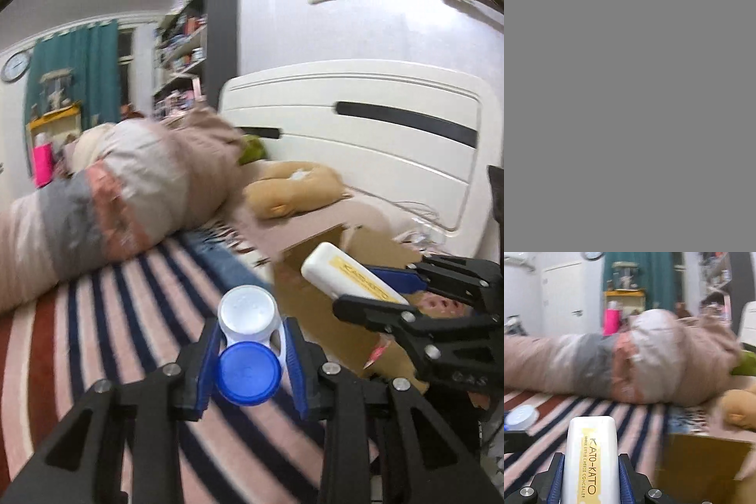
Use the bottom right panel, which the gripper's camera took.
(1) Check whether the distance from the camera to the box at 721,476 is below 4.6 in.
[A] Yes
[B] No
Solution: B
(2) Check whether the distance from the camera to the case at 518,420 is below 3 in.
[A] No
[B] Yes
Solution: A
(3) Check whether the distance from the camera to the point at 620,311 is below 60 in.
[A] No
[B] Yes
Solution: A
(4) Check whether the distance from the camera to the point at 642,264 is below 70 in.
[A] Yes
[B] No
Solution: B
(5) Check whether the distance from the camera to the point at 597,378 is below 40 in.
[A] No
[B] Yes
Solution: B
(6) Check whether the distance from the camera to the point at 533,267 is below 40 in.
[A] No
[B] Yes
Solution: A
